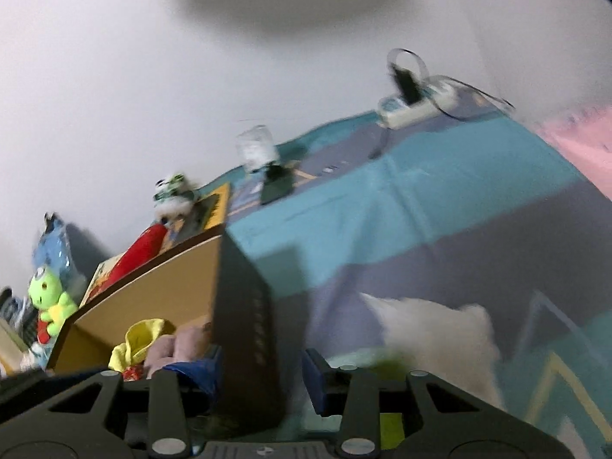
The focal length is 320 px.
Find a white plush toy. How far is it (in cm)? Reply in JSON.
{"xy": [173, 196], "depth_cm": 72.8}
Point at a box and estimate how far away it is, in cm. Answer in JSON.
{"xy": [202, 280], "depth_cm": 42.3}
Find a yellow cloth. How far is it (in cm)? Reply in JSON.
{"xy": [142, 335], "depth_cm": 45.3}
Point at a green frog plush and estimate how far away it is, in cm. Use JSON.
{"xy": [55, 305], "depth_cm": 72.7}
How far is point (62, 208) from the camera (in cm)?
81.9
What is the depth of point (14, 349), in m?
0.705
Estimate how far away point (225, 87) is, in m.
0.599
